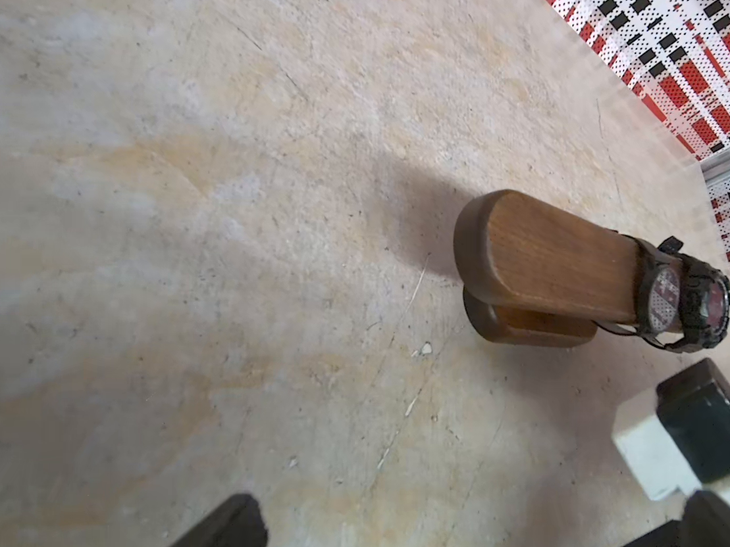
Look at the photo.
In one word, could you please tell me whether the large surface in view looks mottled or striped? Mottled
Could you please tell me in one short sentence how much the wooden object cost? I'm sorry, but I can't tell its price from the photo.
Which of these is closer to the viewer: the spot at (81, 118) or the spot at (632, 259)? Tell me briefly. The spot at (81, 118) is the nearer one.
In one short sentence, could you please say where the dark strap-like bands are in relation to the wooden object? The dark bands are wrapped around the wooden object, near its right end.
